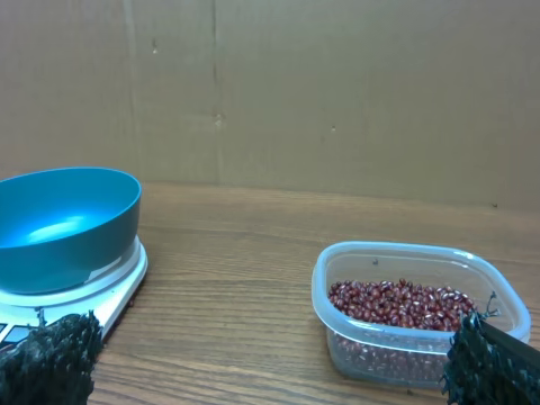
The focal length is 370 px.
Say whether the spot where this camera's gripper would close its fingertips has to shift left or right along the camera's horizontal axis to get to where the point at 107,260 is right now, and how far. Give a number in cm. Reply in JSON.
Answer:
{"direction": "left", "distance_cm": 15.0}

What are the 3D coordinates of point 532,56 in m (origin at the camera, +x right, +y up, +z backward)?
(0.372, 0.206, -0.503)

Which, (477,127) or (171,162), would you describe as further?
(171,162)

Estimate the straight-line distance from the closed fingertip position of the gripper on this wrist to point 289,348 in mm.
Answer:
247

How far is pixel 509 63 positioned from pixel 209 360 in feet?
1.818

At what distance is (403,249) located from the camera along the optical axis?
339mm

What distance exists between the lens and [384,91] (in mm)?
551

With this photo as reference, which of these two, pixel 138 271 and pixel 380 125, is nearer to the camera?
pixel 138 271

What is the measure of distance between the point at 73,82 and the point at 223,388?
21.93 inches

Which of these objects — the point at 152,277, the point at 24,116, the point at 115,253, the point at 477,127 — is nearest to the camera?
the point at 115,253

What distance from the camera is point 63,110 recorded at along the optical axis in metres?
0.636

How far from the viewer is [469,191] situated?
23.47 inches

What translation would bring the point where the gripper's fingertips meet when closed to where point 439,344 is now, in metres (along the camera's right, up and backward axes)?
(0.111, -0.060, -0.145)

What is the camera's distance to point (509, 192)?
0.587 meters

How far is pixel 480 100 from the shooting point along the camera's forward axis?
536 millimetres

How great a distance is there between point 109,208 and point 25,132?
37.8 centimetres

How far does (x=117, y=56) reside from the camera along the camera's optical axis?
58.5 cm

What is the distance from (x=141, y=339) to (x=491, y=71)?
57.0cm

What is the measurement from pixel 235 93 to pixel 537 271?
482 millimetres

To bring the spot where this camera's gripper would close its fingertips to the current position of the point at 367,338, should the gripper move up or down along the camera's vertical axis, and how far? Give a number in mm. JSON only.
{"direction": "down", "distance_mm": 59}

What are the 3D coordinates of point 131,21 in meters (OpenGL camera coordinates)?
(-0.213, 0.277, -0.561)

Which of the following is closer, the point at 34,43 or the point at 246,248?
the point at 246,248

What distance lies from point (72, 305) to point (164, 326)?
0.084m

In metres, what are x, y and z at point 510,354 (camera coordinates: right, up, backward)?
(0.049, -0.031, -0.073)

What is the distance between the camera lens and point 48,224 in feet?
1.356

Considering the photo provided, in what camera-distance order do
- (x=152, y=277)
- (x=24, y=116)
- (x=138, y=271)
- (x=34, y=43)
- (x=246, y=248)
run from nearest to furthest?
(x=138, y=271) < (x=152, y=277) < (x=246, y=248) < (x=34, y=43) < (x=24, y=116)

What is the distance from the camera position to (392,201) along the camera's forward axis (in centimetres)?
60.3
